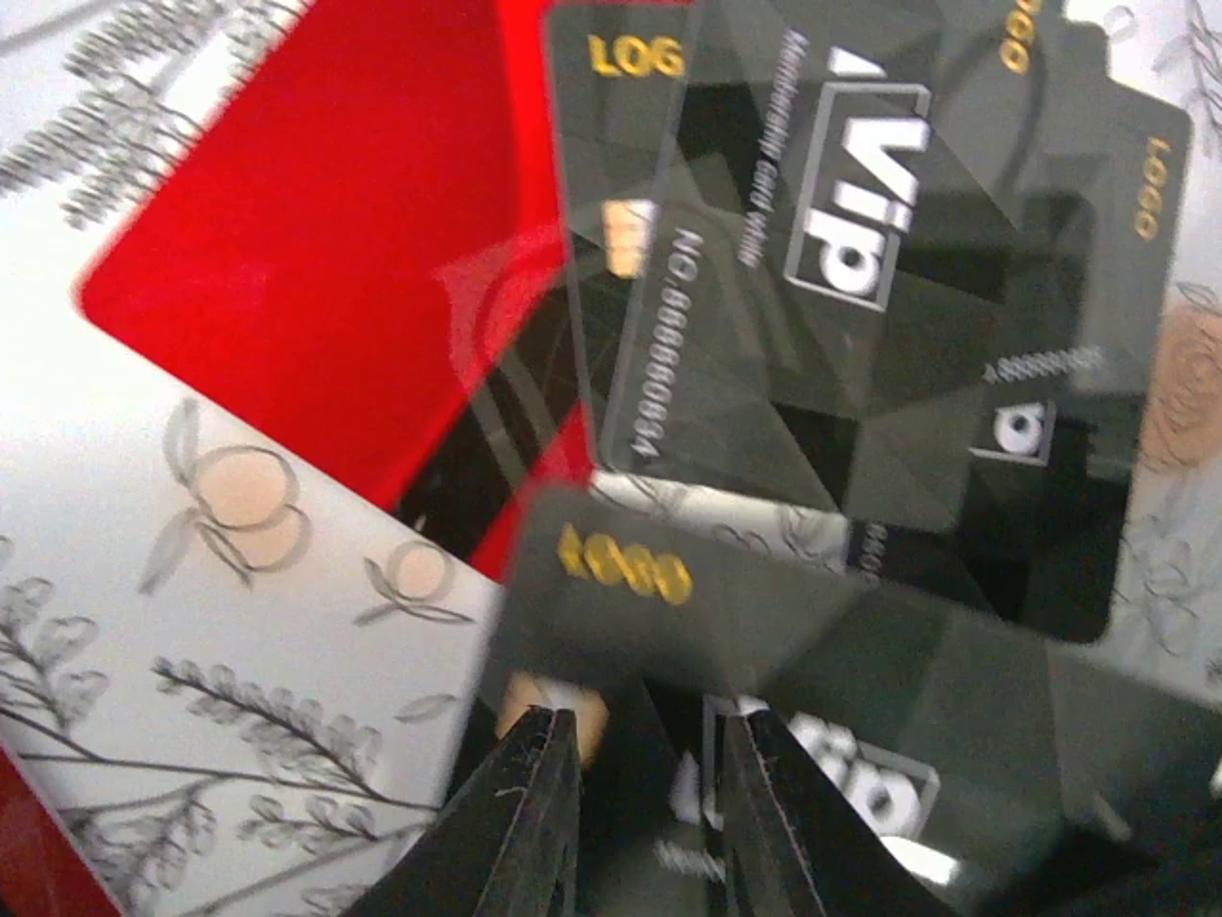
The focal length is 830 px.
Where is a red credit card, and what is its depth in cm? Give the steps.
Location: (329, 276)
Edge pixels: (290, 448), (543, 56)
Size in pixels = sqrt((543 - 290)^2 + (448 - 56)^2) = 467 px
Actual size ≈ 5.1 cm
Distance = focal length * actual size / size in pixels = 830 * 5.1 / 467 = 9.1 cm
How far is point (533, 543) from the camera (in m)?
0.096
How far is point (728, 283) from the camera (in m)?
0.101
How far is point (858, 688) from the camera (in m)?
0.100
